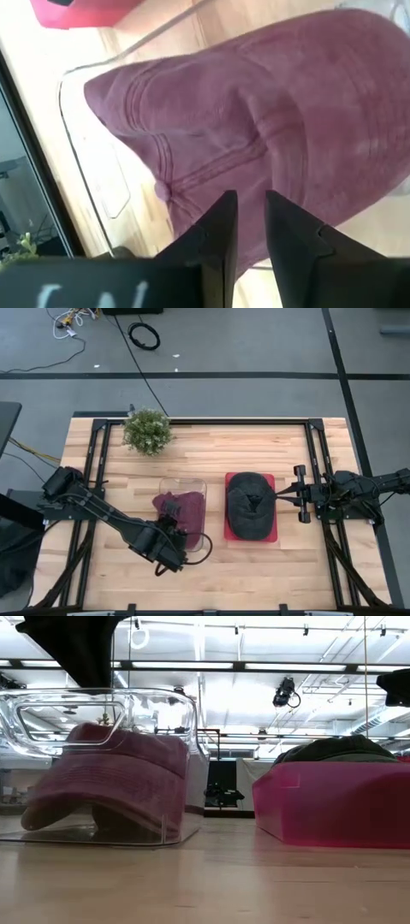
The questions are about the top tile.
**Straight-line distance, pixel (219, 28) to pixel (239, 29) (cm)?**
2.2 cm

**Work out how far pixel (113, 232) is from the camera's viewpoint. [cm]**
43.0 cm

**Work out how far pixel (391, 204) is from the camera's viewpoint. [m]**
0.202 m

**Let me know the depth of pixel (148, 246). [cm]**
38.9 cm

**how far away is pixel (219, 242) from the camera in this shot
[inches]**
2.6 in

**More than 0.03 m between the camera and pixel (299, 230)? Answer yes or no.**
Yes

